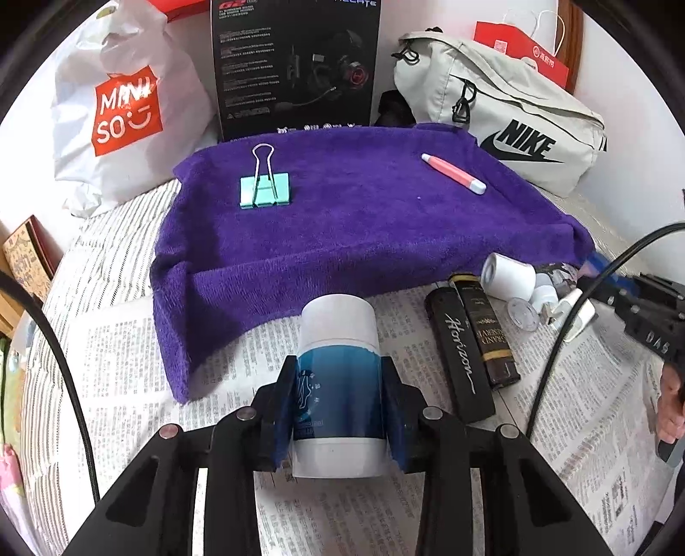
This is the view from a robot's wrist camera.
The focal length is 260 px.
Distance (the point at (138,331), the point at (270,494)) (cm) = 12.5
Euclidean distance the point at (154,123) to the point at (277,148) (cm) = 14.2
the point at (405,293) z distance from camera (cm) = 15.8
